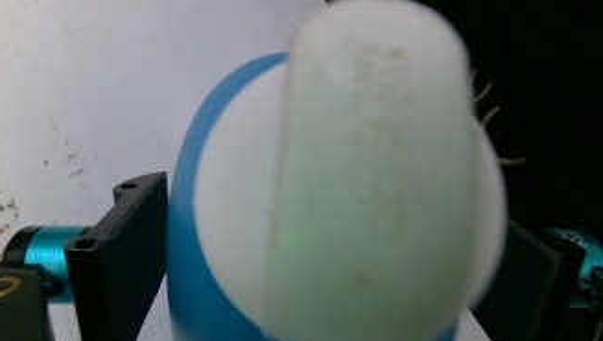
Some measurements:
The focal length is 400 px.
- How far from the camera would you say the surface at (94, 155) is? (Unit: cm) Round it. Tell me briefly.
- About 23 cm.
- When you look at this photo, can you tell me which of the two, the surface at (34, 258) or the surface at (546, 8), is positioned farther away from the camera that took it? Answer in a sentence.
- The surface at (546, 8) is farther.
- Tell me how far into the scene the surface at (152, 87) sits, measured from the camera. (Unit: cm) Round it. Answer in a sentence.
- It's 24 cm away.
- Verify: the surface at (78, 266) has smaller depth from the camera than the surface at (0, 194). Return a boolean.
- true
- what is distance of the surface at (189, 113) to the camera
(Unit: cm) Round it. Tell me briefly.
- Roughly 24 cm from the viewpoint.
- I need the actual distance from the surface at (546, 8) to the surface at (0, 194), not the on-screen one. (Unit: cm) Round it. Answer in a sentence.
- It comes to 39 cm.
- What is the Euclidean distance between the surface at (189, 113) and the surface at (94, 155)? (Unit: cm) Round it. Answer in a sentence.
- It's about 6 cm.
